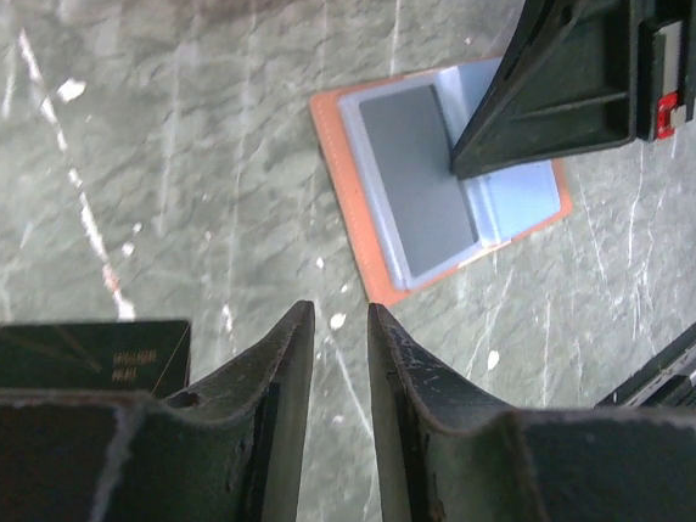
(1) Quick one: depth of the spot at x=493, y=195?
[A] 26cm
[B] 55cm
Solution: A
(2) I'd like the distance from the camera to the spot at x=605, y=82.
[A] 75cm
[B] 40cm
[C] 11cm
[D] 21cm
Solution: D
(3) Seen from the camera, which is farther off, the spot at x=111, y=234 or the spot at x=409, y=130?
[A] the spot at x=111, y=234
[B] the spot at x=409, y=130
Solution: B
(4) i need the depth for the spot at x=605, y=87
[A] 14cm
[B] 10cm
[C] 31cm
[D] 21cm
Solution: D
